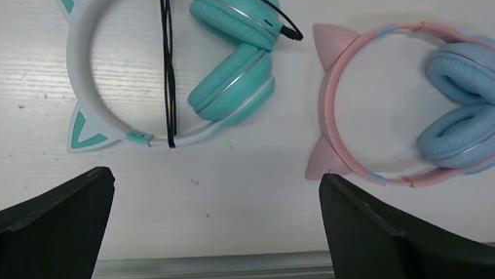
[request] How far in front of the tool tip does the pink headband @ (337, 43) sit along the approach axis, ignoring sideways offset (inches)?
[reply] 10.4 inches.
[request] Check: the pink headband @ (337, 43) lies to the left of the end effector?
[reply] No.
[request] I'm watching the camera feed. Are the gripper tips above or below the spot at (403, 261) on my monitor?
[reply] Above.
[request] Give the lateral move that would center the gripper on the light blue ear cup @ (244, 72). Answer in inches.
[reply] 0.7 inches right.
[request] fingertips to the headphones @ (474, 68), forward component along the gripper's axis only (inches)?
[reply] 8.2 inches.
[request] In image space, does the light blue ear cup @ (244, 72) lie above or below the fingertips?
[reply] Above.
